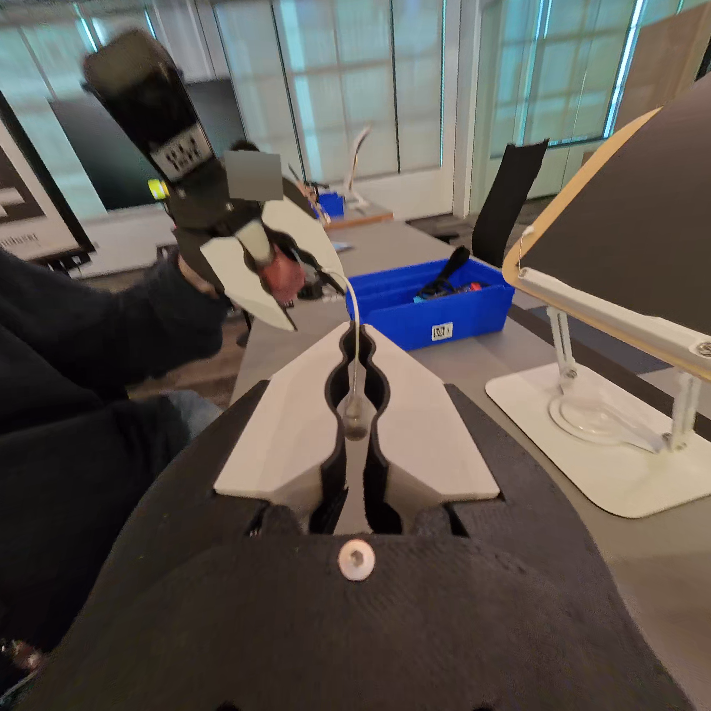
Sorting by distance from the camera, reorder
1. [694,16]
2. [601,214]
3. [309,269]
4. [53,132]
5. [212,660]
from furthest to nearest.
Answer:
[53,132], [694,16], [309,269], [601,214], [212,660]

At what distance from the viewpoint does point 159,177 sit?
3.180 metres

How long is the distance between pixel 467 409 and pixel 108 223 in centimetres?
562.3

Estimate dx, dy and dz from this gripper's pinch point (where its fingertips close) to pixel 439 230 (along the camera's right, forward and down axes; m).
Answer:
(1.260, 4.329, -1.863)

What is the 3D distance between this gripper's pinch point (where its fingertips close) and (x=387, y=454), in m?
0.090

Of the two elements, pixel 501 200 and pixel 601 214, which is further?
pixel 501 200

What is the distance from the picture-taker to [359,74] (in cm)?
417.5

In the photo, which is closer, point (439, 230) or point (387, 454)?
point (387, 454)

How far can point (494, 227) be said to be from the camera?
127.8cm

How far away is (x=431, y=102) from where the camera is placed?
4434mm

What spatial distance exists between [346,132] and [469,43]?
1873 mm

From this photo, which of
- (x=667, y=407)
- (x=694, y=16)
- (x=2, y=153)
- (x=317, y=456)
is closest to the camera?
(x=317, y=456)

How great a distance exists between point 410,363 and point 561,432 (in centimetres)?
36.8

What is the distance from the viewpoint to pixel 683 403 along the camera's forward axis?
0.271 m

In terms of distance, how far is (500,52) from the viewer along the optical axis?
3.964 meters

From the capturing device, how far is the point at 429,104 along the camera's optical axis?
14.590ft

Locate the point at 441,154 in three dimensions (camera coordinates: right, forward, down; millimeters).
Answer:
(1381, 4785, -3228)

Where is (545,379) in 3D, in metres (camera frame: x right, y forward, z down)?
(0.289, 0.455, 0.036)

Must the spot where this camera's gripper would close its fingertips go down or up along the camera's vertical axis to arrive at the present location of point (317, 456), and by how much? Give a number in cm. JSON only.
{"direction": "down", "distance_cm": 3.9}

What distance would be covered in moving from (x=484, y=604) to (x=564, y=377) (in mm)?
482

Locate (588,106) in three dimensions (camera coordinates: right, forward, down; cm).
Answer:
(347.0, 443.3, -369.6)

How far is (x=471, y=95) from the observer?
4.104 m

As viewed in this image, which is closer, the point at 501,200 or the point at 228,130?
the point at 501,200

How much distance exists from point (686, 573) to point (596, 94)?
6599 mm

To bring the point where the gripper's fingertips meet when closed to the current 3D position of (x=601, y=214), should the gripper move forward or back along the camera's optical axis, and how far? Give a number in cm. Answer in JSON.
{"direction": "forward", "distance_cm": 17.4}

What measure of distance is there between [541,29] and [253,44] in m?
3.766

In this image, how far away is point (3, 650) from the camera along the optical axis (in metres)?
0.222
